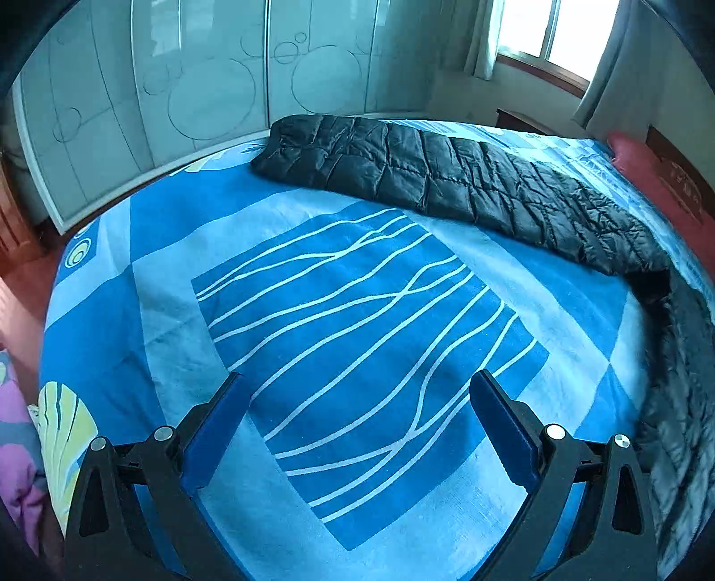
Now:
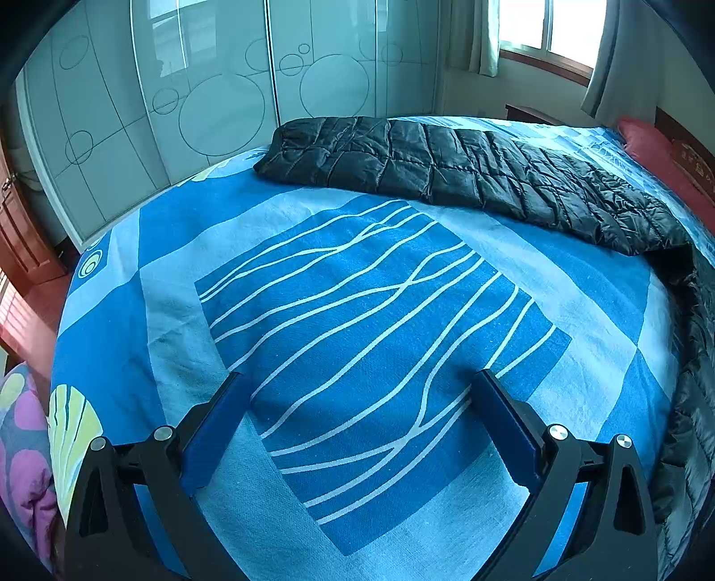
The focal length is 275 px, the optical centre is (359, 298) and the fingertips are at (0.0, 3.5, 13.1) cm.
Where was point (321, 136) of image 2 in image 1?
[319, 136]
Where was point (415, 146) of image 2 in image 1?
[411, 154]
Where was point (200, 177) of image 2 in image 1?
[193, 168]
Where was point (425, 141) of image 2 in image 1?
[421, 148]
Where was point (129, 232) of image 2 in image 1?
[120, 222]
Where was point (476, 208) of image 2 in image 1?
[468, 221]
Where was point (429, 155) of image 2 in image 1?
[425, 164]
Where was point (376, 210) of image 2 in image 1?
[373, 218]
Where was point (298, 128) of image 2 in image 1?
[296, 125]
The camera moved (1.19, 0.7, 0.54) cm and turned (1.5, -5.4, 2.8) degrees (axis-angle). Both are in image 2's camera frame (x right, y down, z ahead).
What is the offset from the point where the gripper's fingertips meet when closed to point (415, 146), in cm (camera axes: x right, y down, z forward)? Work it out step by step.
Match in image 1: (411, 154)
Lens distortion: too large to triangulate
Depth ≈ 20.6 cm
Right of the camera ≈ 4.8 cm
Down from the camera ≈ -13.1 cm
Offset = (right, down, depth) − fingertips = (4.8, -13.1, 20.6) − (0.0, 3.5, 13.1) = (4.8, -16.6, 7.5) cm
Is that point where the fingertips would close? no
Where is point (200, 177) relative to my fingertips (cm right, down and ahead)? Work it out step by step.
Match in image 1: (193, 168)
Lens distortion: too large to triangulate
Depth ≈ 20.8 cm
Right of the camera ≈ -15.0 cm
Down from the camera ≈ -11.4 cm
Offset = (right, down, depth) − fingertips = (-15.0, -11.4, 20.8) − (0.0, 3.5, 13.1) = (-15.0, -14.9, 7.7) cm
Is that point where the fingertips would close? no
